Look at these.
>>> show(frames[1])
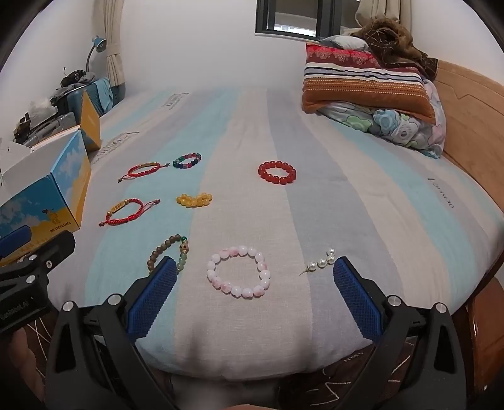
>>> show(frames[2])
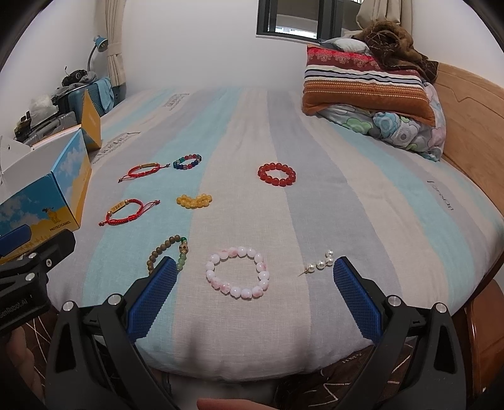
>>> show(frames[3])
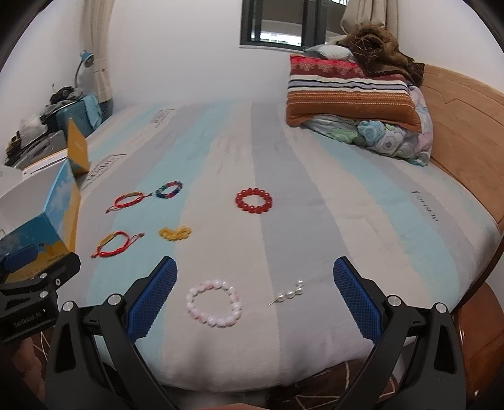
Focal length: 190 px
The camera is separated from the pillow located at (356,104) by 27.1 inches.
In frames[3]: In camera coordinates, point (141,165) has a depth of 20.4 inches.
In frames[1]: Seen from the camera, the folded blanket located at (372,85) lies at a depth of 24.6 inches.
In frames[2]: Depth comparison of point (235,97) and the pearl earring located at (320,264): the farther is point (235,97).
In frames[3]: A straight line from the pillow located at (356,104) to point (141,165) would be 34.3 inches long.
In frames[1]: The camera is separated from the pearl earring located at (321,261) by 9.1 inches.
